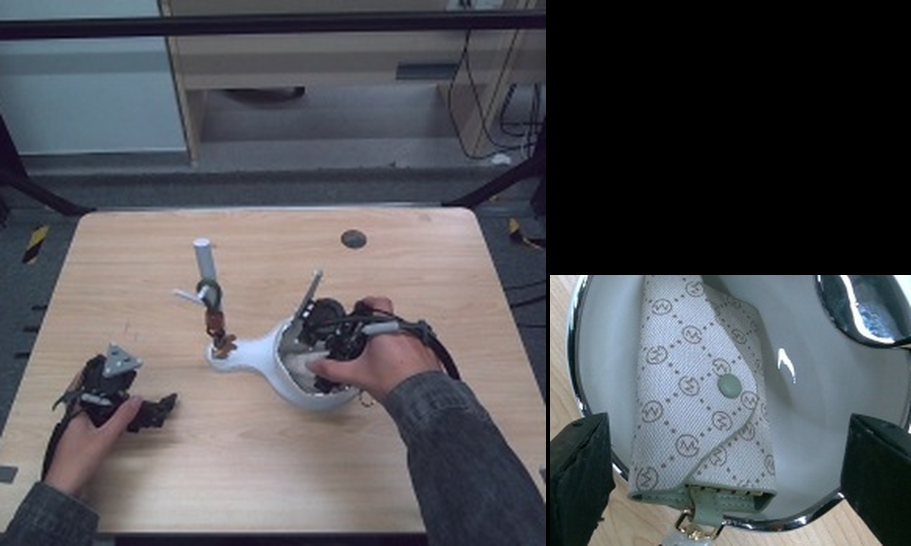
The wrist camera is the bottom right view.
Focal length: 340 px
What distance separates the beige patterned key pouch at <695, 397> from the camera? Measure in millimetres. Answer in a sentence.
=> The beige patterned key pouch at <695, 397> has a depth from the camera of 128 millimetres.
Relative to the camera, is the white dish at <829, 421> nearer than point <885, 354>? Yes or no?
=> no
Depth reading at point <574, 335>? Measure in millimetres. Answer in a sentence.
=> The depth at point <574, 335> is 111 millimetres.
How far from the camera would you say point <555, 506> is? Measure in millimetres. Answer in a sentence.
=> Along the camera's viewing axis, point <555, 506> is 61 millimetres out.
